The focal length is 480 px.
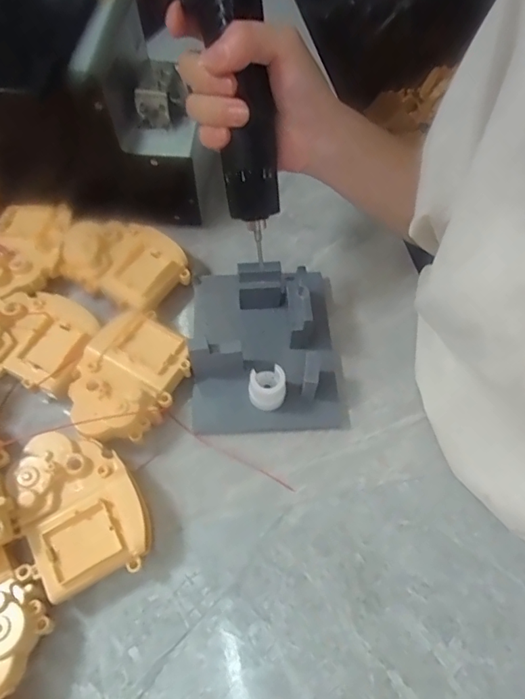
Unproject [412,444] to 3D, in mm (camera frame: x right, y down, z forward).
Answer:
(109, 69, 347)

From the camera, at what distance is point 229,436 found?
1.136 ft

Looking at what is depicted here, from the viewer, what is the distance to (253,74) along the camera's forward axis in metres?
0.266

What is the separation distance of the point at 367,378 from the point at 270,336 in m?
0.083

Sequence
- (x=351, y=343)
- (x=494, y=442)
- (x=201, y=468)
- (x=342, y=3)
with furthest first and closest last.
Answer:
(x=342, y=3) → (x=351, y=343) → (x=201, y=468) → (x=494, y=442)

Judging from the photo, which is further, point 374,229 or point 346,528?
point 374,229

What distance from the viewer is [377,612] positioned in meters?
0.295

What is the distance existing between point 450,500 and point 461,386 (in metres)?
0.079

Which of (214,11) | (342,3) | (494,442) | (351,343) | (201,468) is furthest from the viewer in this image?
(342,3)

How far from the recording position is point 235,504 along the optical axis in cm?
32.6

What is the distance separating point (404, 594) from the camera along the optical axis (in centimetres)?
29.9

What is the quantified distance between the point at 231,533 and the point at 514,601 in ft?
0.597

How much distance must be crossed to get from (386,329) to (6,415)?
0.305 metres

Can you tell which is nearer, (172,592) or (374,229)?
(172,592)

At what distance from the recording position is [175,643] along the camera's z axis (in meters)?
0.287

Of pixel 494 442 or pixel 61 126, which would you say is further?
pixel 61 126

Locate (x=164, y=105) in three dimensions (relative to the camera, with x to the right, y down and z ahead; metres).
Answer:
(-0.079, -0.196, 0.383)

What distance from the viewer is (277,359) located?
0.367 m

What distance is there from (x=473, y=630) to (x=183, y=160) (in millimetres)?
381

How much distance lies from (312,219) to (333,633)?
0.335 meters

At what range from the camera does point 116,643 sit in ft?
0.943

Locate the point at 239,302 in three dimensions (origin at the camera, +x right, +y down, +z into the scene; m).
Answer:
(-0.019, -0.039, 0.392)

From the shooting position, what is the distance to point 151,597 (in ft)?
0.979
